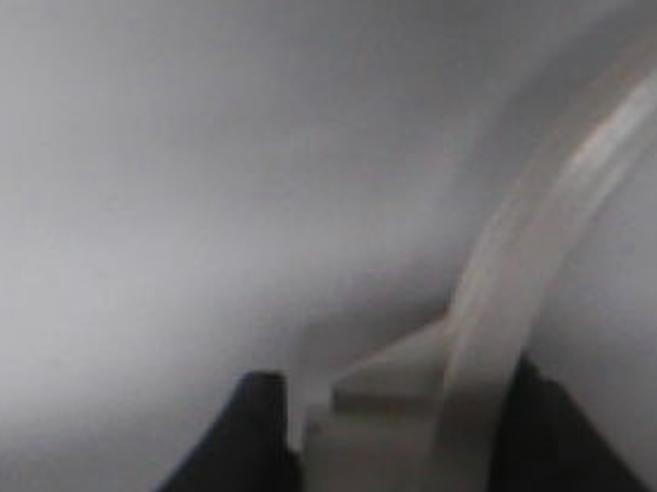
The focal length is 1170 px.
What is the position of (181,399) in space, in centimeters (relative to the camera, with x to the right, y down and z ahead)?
(-1.7, 1.8, 13.9)

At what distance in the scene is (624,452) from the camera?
5.50 inches

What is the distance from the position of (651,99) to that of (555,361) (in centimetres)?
3.5

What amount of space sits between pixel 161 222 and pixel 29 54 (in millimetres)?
24

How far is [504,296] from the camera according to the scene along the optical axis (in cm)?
12.1

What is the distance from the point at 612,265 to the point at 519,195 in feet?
0.062

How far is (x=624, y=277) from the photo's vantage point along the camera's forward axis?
0.137 metres

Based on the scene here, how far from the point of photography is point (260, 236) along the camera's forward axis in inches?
5.36

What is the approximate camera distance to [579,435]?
10.9cm

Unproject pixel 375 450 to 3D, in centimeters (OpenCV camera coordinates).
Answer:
(0.5, 2.1, 12.3)

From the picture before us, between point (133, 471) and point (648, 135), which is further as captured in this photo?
point (133, 471)

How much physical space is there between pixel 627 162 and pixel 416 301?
0.102 feet

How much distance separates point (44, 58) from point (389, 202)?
0.042 m

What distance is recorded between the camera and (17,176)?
0.443ft

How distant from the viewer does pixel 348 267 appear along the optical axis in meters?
0.137

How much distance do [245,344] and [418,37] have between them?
4.1cm

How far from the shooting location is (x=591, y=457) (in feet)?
0.343

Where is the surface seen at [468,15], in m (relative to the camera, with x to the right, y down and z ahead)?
(0.016, -0.026, 0.133)

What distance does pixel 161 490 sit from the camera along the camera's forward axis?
100mm
